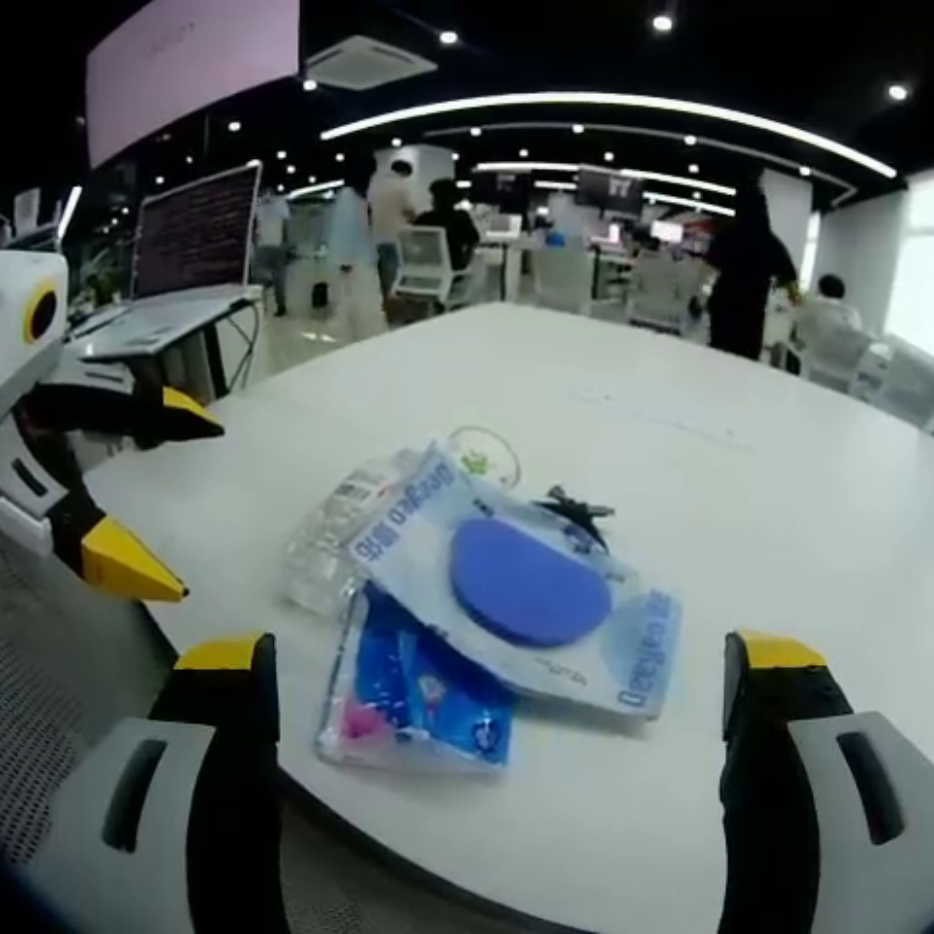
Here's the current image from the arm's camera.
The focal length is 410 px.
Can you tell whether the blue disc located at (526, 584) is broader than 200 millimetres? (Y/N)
N

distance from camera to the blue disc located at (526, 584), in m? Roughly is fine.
Looks like 0.24 metres.

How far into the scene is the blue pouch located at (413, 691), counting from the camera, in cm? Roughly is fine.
I'd say 18 centimetres.

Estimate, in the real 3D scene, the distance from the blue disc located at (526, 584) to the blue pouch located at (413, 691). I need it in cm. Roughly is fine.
Roughly 10 centimetres in a straight line.

